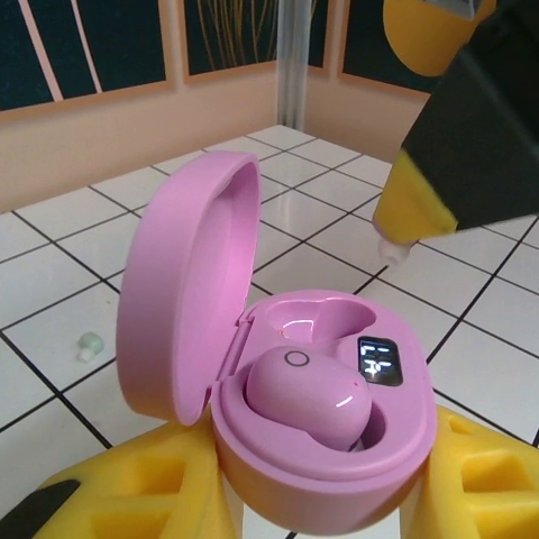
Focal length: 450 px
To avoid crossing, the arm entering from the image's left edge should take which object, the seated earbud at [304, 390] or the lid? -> the lid
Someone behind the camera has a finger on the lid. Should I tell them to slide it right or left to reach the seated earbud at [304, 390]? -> right
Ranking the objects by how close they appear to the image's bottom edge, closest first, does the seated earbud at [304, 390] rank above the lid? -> yes
